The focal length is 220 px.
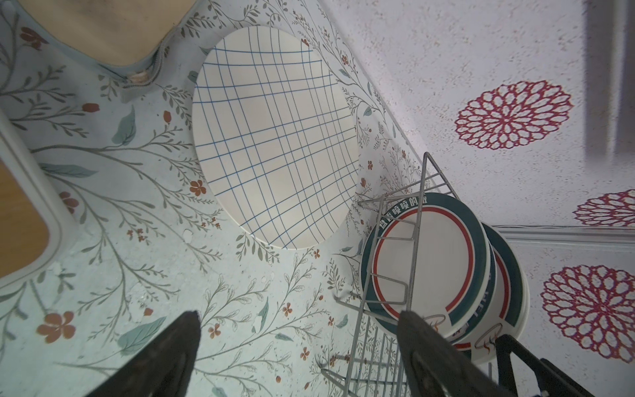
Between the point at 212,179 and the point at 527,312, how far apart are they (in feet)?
1.190

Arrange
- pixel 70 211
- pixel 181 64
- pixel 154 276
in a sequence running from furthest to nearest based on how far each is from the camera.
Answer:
pixel 181 64, pixel 154 276, pixel 70 211

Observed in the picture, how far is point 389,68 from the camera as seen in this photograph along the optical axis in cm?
44.3

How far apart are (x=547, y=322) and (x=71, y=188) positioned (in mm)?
1000

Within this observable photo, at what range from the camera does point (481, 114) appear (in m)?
0.459

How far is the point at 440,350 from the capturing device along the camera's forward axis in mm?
69

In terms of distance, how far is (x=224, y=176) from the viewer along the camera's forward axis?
222 mm

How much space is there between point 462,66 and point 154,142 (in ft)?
1.640

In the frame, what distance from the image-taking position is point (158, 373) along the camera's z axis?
0.066 meters

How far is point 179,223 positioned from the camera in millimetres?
198

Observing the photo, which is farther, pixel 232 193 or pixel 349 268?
pixel 349 268

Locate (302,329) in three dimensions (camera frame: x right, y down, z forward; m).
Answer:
(0.005, 0.155, 0.279)

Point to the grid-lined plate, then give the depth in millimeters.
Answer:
(275,137), 268 millimeters

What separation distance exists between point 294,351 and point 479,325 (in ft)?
0.753

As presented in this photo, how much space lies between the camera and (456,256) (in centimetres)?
24.9

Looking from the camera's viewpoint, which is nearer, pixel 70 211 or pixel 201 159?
pixel 70 211

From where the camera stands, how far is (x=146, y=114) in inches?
7.42

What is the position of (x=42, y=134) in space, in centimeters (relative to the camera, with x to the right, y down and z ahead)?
(-17.2, -4.0, 14.9)
